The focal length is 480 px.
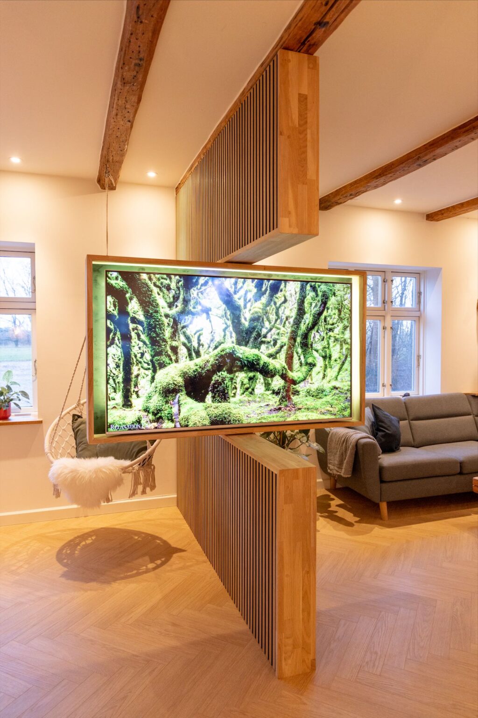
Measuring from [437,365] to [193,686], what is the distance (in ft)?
13.3

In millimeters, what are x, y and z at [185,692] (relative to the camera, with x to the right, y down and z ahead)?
(-215, 1328, 1931)

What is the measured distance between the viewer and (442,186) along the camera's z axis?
4047 millimetres

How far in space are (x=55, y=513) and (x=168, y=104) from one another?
3.03 meters

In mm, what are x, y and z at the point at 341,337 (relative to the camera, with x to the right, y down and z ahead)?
(498, -103, 2338)

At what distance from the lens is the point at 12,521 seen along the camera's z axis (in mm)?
3697

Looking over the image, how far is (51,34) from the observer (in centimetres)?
203

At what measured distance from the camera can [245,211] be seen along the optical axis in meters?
2.26

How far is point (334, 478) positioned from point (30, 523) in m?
2.60

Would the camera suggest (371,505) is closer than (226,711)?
No

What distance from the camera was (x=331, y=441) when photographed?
4.05m

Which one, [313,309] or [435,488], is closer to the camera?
[313,309]

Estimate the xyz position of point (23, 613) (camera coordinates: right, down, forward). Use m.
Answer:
(-1.11, 1.31, 2.49)

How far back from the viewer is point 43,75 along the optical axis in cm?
235

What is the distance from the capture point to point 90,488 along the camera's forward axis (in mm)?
2818

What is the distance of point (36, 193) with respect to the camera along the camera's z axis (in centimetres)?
372

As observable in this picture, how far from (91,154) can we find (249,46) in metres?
1.65

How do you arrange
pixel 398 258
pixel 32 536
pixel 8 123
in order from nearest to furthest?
pixel 8 123, pixel 32 536, pixel 398 258

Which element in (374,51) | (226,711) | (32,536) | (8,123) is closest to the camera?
(226,711)

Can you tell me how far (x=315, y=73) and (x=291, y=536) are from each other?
1.91m

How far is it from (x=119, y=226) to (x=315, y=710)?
11.2 ft

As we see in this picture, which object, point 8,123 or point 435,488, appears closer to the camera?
point 8,123

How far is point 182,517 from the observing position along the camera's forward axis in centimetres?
383
